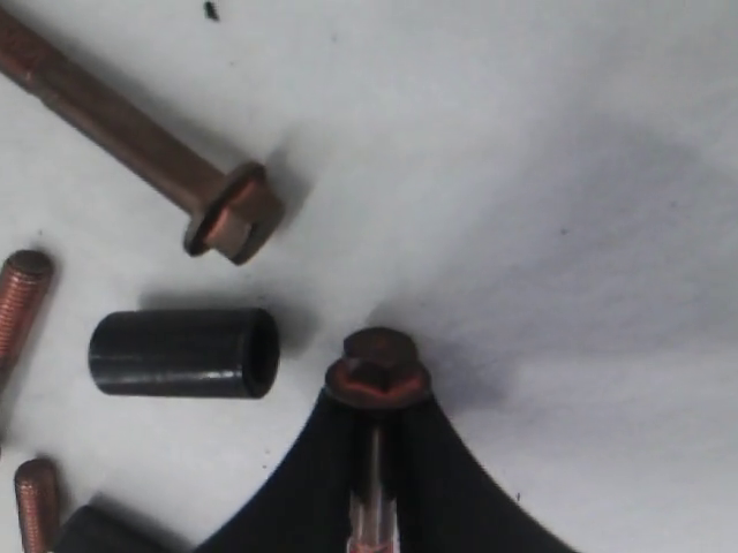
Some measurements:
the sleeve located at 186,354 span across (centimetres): 1.7
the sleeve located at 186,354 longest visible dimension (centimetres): 3.7
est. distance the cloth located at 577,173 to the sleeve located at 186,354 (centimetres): 8.0
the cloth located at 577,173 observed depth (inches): 3.8
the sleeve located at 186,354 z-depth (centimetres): 11.0
